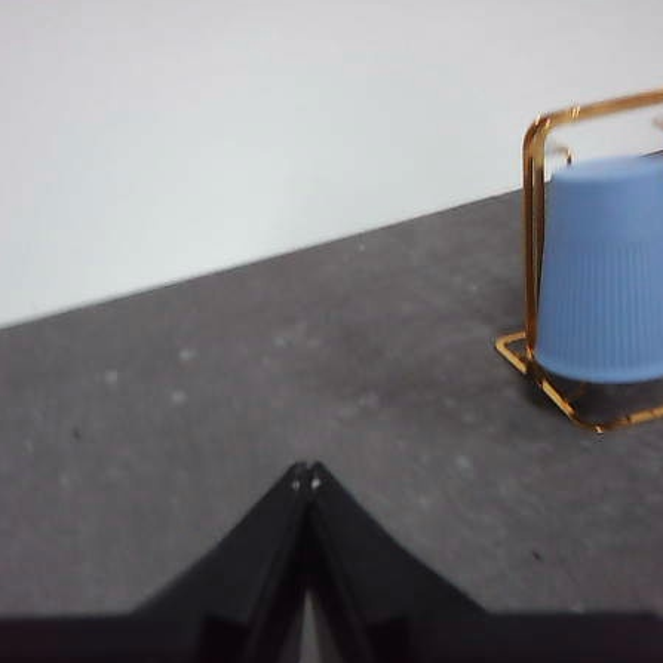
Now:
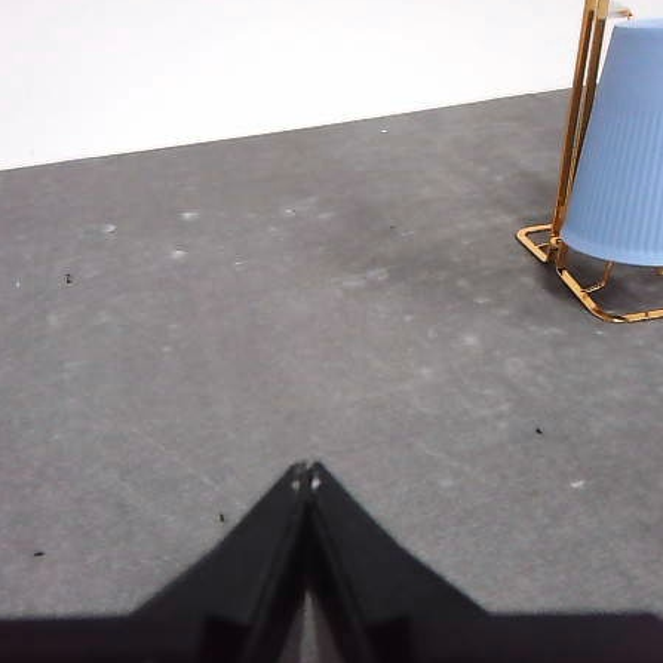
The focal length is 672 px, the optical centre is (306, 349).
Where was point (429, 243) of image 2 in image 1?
[414, 363]
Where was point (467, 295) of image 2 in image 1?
[456, 415]
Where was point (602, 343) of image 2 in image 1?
[588, 454]
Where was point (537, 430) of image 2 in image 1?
[535, 555]
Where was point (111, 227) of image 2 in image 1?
[114, 376]
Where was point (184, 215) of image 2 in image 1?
[182, 356]
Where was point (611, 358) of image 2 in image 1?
[598, 470]
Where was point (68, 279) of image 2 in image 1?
[77, 435]
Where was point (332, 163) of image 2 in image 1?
[317, 287]
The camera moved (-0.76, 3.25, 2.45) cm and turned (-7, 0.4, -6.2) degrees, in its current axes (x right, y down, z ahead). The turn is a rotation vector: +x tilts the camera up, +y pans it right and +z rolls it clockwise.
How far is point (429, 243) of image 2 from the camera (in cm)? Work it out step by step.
In image 1: (414, 363)
Lens distortion: small
Corrected for the turn = (414, 363) rotated by (7, -0.4, 6.2) degrees = (412, 292)
Disparity in y = 292 − 243 = 49 px
Pixels from centre = 292 − 349 = -57 px
Depth = (focal length × move down − pixels from centre × move ahead) / disparity = (672 × 3.25 − (-57) × 2.45) / 49 = (2184 − (-139.65)) / 49 = 2323.65 / 49 = 47.4 cm
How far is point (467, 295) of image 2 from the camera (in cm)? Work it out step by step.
In image 1: (456, 415)
Lens distortion: small
Corrected for the turn = (456, 415) rotated by (7, -0.4, 6.2) degrees = (447, 348)
Disparity in y = 348 − 295 = 53 px
Pixels from centre = 348 − 349 = -1 px
Depth = (focal length × move down − pixels from centre × move ahead) / disparity = (672 × 3.25 − (-1) × 2.45) / 53 = (2184 − (-2.45)) / 53 = 2186.45 / 53 = 41.3 cm
